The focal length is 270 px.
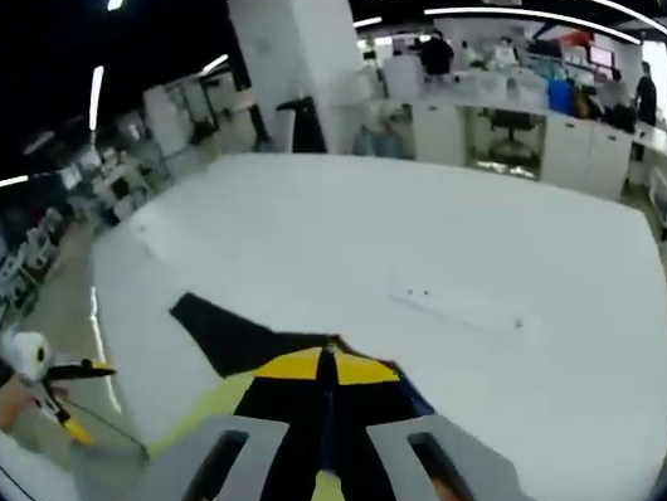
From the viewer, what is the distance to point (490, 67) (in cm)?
342.3

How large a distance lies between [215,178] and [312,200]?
0.834 metres

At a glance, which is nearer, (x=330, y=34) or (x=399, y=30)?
(x=330, y=34)

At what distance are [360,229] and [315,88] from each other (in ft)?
7.607

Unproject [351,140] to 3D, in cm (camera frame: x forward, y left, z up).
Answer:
(287.5, -21.3, 125.8)

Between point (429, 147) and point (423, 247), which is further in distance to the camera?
point (429, 147)

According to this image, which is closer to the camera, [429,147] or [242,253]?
[242,253]

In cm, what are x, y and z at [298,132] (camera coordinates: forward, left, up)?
(259.5, 36.1, 123.1)

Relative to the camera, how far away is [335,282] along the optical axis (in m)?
0.583

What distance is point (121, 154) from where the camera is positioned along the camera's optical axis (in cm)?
411.1

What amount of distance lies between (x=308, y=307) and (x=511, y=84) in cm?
218.3

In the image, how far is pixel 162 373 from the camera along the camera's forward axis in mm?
460

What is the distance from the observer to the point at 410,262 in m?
0.575

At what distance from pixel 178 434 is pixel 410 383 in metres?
0.428

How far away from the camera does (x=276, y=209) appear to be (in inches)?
35.67

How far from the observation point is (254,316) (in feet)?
1.808

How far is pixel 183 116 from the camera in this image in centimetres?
526.5

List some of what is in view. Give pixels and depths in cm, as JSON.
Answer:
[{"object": "grey sleeve", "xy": [232, 336], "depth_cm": 51.2}]
